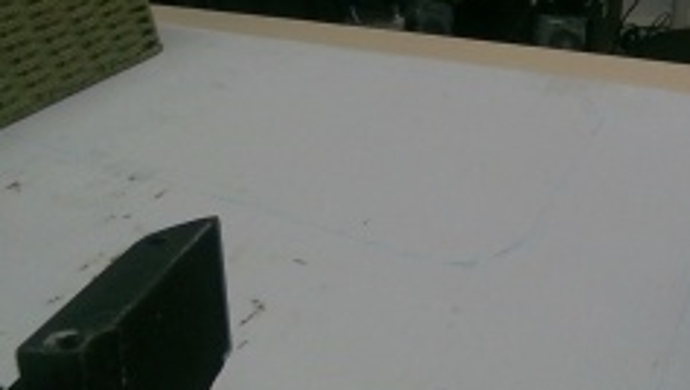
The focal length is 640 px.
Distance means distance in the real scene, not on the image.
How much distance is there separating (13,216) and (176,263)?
1.081ft

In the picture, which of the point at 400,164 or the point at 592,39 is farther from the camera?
the point at 592,39

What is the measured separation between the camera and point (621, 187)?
0.30 meters

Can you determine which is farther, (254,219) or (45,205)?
(45,205)

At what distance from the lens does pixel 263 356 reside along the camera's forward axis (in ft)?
0.81

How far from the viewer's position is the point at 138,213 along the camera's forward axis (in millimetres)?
352

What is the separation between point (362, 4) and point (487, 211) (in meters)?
2.30

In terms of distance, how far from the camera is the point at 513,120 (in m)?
0.37

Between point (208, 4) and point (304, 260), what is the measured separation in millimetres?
1375

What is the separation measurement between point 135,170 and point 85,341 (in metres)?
0.34

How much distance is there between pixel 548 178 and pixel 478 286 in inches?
3.47

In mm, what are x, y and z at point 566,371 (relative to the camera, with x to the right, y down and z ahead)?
(79, 63, 217)

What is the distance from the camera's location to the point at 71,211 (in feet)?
1.20

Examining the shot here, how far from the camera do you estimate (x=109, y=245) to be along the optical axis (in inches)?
12.98

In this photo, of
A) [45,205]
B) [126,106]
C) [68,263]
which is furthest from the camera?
[126,106]

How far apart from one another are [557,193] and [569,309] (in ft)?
0.27

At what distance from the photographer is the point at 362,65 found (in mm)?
477

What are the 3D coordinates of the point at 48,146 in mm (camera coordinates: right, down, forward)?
(-194, -31, 439)

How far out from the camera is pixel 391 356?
23.8 cm

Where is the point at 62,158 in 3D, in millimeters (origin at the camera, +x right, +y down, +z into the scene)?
(-178, -23, 422)

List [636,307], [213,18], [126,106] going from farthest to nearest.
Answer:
[213,18], [126,106], [636,307]

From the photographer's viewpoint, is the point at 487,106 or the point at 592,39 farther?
the point at 592,39

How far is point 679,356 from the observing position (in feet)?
0.70
